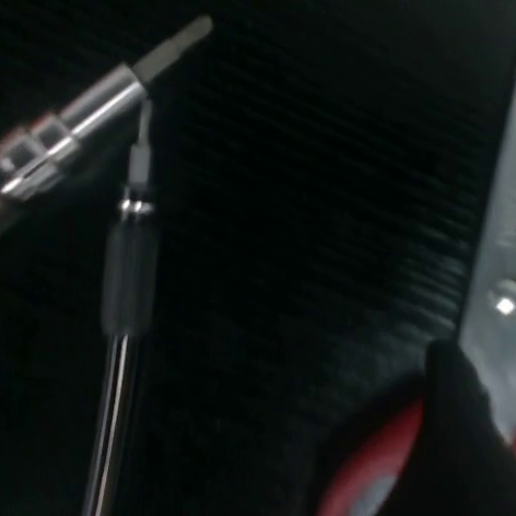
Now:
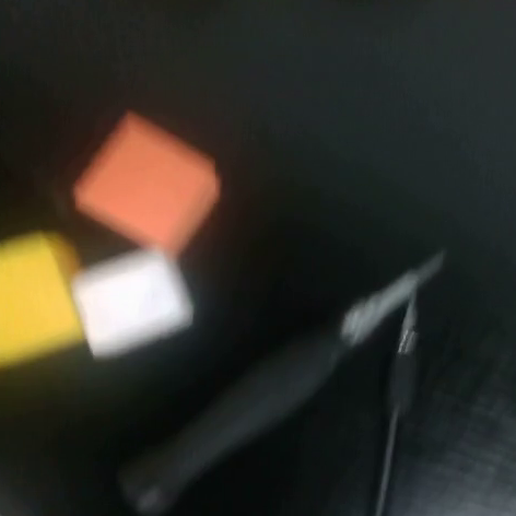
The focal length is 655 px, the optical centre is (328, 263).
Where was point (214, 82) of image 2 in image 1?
out of view
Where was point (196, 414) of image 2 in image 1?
out of view
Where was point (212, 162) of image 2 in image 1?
out of view
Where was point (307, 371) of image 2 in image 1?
out of view
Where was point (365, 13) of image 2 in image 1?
out of view
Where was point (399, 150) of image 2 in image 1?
out of view
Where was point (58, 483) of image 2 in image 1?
out of view
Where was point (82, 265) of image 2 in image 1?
out of view
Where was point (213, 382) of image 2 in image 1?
out of view
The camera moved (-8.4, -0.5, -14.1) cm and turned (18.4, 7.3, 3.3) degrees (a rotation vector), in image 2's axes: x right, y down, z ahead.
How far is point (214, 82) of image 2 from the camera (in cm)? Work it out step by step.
In image 1: out of view, so can't triangulate
Depth by eye ≈ 25.5 cm
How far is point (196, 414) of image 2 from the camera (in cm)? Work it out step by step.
In image 1: out of view, so can't triangulate
Depth by eye ≈ 24.0 cm
